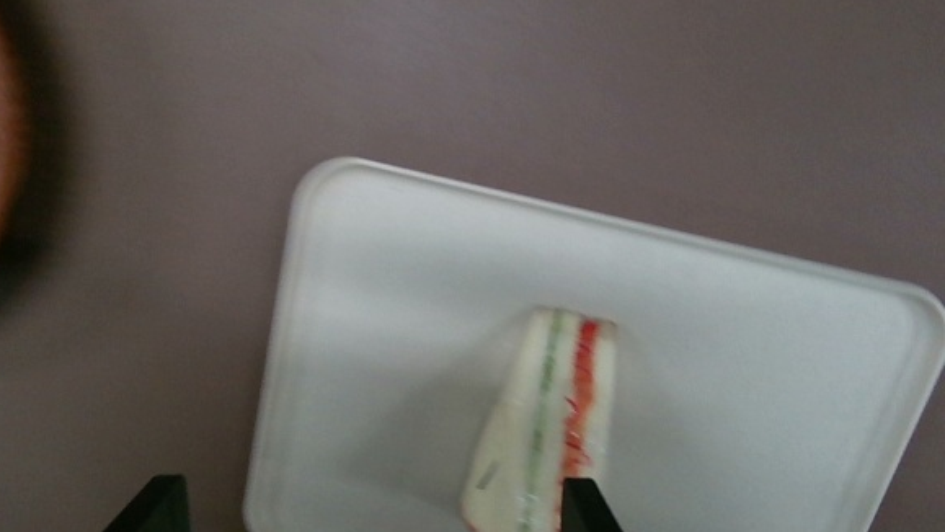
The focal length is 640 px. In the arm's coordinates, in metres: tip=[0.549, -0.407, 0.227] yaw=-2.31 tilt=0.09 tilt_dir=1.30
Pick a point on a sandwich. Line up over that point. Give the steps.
Sandwich: pixel (545, 430)
Spot straight below the gripper: (433, 296)
Gap right in the image ≈ 0.064 m
Gap up in the image ≈ -0.069 m
Image right, in the arm's axes = (cos(yaw), sin(yaw)) = (cos(-2.31), sin(-2.31)) = (-0.674, -0.739)
Image up, in the arm's axes = (-sin(yaw), cos(yaw)) = (0.739, -0.674)
Move = gap right * image right + gap up * image up = 0.064 * (-0.674, -0.739) + (-0.069) * (0.739, -0.674) = (-0.094, -0.001) m
Goal = tip + move = (0.549, -0.407) + (-0.094, -0.001) = (0.455, -0.408) m
Length of the move = sqrt((-0.094)^2 + (-0.001)^2) = 0.094 m
Lined up to begin with (within 0.02 m)? 0.094 >= 0.02, so no
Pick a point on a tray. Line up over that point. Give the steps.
Tray: pixel (392, 307)
Spot straight below the gripper: (433, 296)
Gap right in the image ≈ -0.024 m
Gap up in the image ≈ -0.007 m
Image right, in the arm's axes = (cos(yaw), sin(yaw)) = (cos(-2.31), sin(-2.31)) = (-0.674, -0.739)
Image up, in the arm's axes = (-sin(yaw), cos(yaw)) = (0.739, -0.674)
Move = gap right * image right + gap up * image up = -0.024 * (-0.674, -0.739) + (-0.007) * (0.739, -0.674) = (0.011, 0.022) m
Goal = tip + move = (0.549, -0.407) + (0.011, 0.022) = (0.560, -0.385) m
Length of the move = sqrt(0.011^2 + 0.022^2) = 0.025 m
Lined up to begin with (within 0.02 m)? 0.025 >= 0.02, so no
